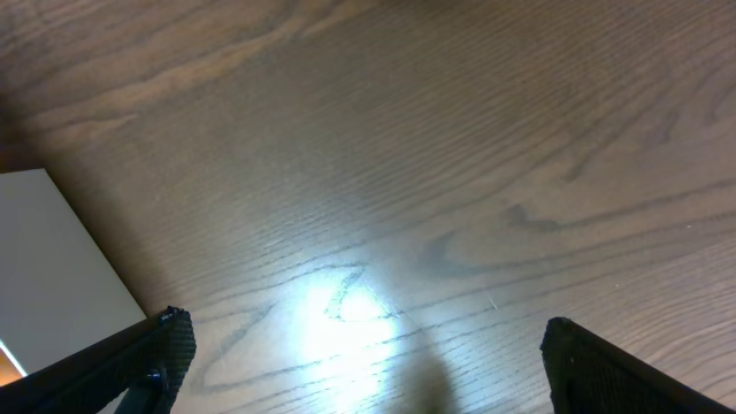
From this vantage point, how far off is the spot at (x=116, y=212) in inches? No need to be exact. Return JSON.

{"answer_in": 12}

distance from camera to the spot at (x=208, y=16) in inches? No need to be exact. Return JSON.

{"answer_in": 11}

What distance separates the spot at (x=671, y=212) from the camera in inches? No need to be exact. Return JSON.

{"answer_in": 12}

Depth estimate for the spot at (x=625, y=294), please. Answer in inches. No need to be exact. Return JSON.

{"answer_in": 12}

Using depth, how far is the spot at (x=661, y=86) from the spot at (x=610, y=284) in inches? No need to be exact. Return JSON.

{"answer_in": 6}

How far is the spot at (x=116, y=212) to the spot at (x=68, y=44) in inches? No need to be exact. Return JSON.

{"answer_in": 5}

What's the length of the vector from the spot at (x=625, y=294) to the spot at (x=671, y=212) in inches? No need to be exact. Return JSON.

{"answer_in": 3}

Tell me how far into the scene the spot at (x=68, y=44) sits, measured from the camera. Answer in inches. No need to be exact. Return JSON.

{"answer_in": 11}

